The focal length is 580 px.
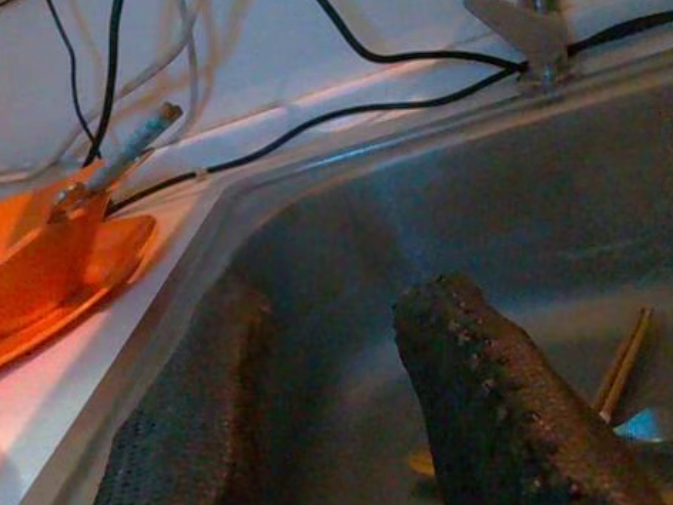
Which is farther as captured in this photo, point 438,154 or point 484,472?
point 438,154

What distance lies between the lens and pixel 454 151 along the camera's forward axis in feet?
1.384

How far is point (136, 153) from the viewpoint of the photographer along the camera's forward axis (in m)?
0.336

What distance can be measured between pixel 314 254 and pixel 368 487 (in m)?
0.166

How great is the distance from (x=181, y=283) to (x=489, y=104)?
0.269 meters

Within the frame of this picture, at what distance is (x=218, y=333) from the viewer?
0.078 metres

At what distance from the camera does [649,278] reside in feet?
1.448

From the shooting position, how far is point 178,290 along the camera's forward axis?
1.115 feet

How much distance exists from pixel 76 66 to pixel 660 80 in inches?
18.05

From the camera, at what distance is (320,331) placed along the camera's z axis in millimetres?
430

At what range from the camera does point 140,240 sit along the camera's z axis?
395 mm

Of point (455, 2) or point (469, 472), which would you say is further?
point (455, 2)

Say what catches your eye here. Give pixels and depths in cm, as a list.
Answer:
- faucet [529, 7]: 43.1 cm
- utensil [131, 147]: 33.4 cm

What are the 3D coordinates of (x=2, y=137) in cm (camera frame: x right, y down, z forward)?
(-33.3, -11.5, 54.9)

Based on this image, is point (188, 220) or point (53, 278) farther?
point (188, 220)

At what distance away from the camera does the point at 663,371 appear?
0.389 metres

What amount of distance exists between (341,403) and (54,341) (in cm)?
20.1

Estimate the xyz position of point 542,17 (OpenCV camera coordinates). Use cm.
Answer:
(13.9, -15.9, 40.1)
